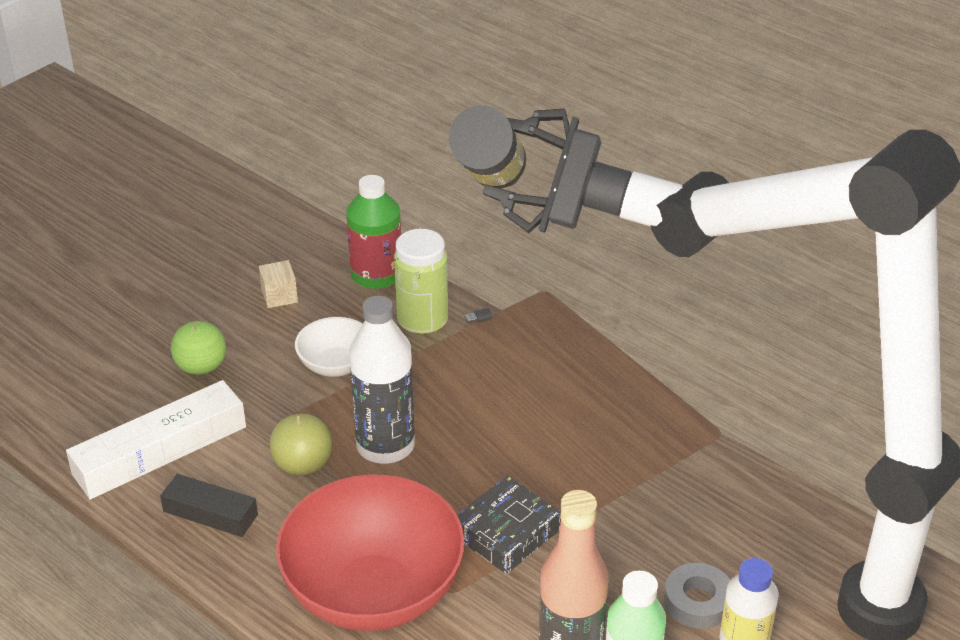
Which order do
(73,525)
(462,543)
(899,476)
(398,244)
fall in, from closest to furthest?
(899,476)
(462,543)
(398,244)
(73,525)

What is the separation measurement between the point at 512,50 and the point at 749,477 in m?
2.520

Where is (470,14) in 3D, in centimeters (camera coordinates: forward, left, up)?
(415.6, 2.5, 81.5)

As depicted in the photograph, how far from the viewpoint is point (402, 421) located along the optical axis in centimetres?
164.2

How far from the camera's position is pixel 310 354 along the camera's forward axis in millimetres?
1792

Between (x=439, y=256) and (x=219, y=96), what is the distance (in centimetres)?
222.1

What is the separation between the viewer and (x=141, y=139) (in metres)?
2.141

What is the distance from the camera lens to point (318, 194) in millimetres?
3540

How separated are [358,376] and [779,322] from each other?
1763 mm

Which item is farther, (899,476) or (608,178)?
(608,178)

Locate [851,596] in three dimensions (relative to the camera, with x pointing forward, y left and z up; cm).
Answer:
(149.0, -35.5, -26.4)

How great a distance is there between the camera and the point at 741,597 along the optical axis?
1.435m

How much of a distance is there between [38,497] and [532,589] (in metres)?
1.550

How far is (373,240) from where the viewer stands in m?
1.849

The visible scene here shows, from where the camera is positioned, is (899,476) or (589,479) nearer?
(899,476)

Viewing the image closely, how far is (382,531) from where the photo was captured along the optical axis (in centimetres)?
158.1

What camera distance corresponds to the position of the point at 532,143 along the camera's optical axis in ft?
12.121
